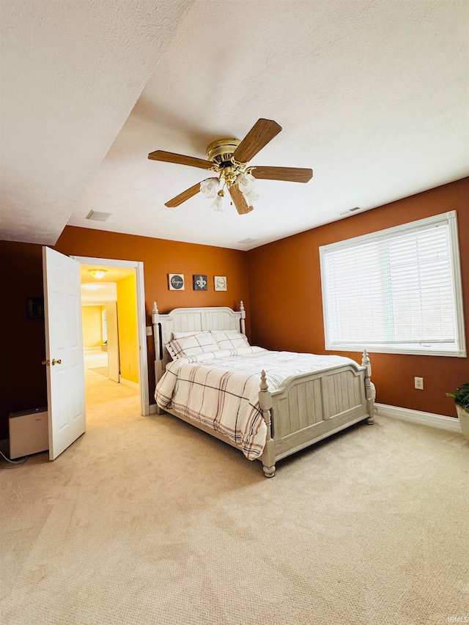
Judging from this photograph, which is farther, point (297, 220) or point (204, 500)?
point (297, 220)

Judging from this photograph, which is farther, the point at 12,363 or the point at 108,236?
the point at 108,236

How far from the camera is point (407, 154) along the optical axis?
2.46m

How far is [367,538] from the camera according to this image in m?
1.66

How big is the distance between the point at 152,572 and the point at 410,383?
313 centimetres

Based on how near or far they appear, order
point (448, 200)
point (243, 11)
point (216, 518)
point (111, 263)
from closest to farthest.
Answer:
point (243, 11)
point (216, 518)
point (448, 200)
point (111, 263)

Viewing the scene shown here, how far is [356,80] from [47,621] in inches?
118

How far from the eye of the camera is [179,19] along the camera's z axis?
0.99 m

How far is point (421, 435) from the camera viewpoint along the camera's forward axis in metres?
2.99

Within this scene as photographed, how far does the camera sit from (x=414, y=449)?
270 centimetres

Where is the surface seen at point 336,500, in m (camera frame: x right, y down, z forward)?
(0.69, 1.27, 2.03)

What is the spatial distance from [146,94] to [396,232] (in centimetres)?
304

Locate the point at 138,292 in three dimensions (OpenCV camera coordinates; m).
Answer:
(-1.37, -0.28, 4.25)

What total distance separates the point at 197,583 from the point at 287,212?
347 centimetres

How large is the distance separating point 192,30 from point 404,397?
3780 millimetres

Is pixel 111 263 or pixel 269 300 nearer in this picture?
pixel 111 263

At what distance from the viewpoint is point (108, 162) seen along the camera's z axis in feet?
7.54

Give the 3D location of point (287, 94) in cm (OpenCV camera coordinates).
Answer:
(31, -125, 172)

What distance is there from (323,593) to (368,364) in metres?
2.41

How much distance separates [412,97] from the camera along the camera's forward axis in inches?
71.2

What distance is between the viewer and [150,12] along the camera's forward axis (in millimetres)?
961

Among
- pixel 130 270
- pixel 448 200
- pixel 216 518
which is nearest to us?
pixel 216 518

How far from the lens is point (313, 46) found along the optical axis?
1.42 meters
